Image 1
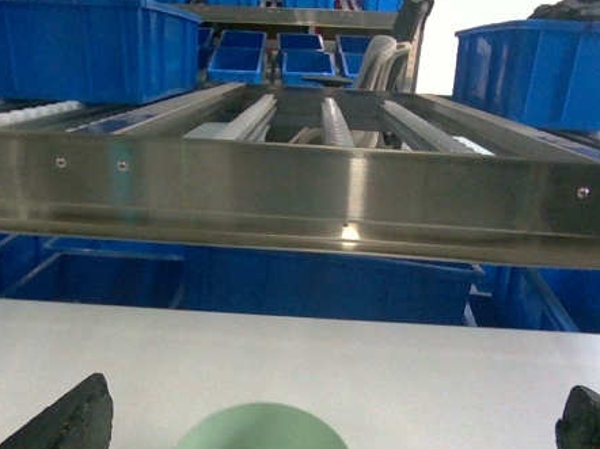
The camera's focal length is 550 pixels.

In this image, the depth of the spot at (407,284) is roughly 87.1cm.
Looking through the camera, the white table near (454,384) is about 48.7cm away.
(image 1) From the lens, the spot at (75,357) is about 47.9cm away.
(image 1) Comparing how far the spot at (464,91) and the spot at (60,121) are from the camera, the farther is the spot at (464,91).
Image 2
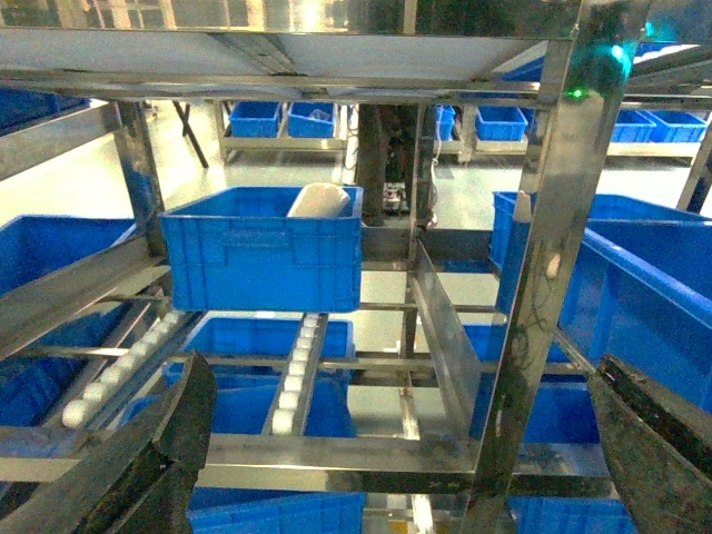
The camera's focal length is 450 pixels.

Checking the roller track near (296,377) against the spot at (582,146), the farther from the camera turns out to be the roller track near (296,377).
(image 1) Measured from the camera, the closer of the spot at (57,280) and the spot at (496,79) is the spot at (496,79).
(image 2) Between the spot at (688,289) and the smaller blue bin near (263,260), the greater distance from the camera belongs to the smaller blue bin near (263,260).
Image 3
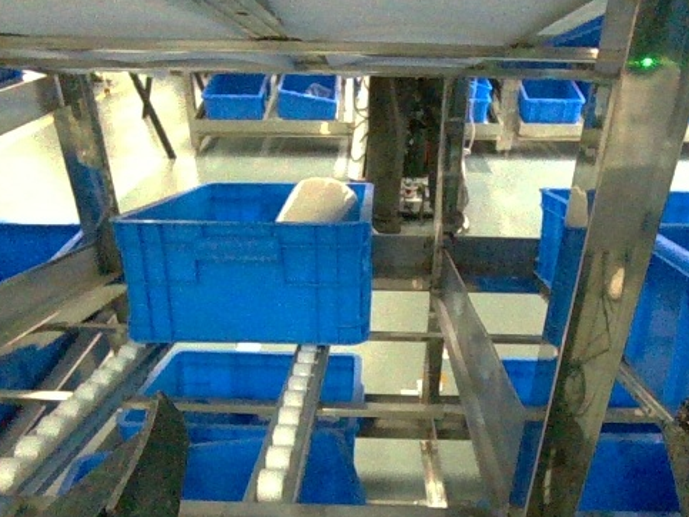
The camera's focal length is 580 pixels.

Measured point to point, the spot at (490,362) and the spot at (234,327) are 32.3cm apart.
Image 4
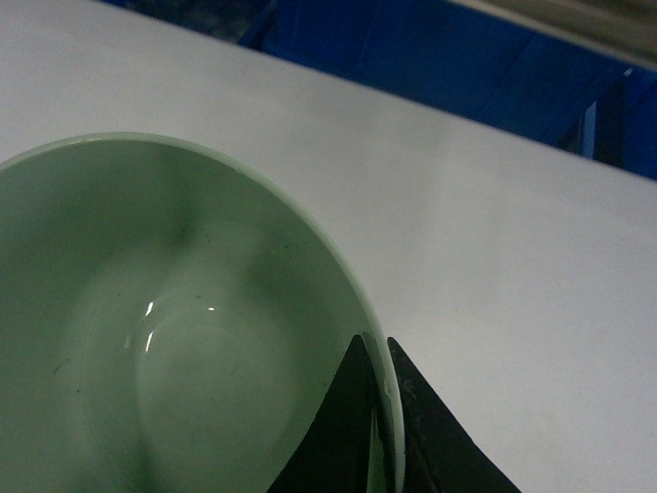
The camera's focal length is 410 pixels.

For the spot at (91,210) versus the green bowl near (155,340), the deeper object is the green bowl near (155,340).
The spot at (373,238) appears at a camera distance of 24.8cm.
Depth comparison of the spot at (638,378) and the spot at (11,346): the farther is the spot at (638,378).
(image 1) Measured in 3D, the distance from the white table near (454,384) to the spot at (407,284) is 38.9cm.
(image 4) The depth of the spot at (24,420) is 11.2cm.
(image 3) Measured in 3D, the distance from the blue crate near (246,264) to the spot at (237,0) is 42.2cm.
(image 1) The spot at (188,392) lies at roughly 44.3cm from the camera.
